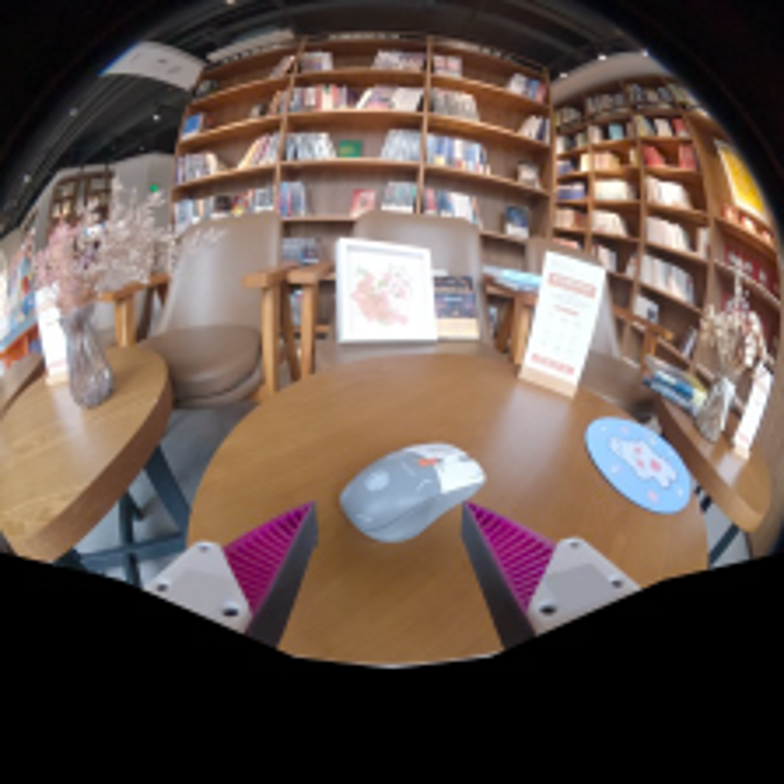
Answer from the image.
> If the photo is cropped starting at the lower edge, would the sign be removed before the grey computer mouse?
no
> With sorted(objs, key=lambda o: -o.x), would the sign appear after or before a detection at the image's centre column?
before
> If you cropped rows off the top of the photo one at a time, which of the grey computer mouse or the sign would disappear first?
the sign
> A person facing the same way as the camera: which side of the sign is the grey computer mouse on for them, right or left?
left
